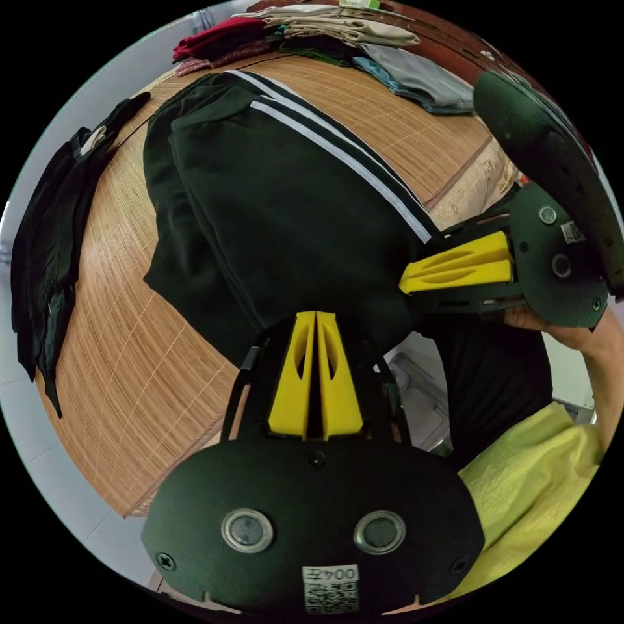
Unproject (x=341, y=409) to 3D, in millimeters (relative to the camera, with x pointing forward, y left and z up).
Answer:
(68, -11, -36)

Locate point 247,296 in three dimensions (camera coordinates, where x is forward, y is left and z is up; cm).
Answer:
(18.6, 7.0, 2.4)

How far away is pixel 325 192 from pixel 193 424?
1.203ft

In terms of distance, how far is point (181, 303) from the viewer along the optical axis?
17.8 cm

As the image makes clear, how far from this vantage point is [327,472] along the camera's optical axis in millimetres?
43

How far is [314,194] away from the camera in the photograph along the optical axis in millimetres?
184

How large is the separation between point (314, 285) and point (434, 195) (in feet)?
0.861

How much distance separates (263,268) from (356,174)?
16.4 cm

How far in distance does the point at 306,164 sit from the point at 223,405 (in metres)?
0.333

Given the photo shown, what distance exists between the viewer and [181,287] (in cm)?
17.7

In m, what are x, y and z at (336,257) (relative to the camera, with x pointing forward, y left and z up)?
(0.186, -0.023, 0.065)

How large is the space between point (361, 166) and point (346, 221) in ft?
0.284

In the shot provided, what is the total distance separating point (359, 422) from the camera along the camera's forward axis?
63 mm

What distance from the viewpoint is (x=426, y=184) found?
0.733 ft

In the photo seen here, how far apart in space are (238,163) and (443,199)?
12.69 inches

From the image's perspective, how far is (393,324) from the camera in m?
0.192

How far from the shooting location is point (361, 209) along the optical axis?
18.5cm

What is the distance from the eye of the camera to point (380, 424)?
6.2 centimetres
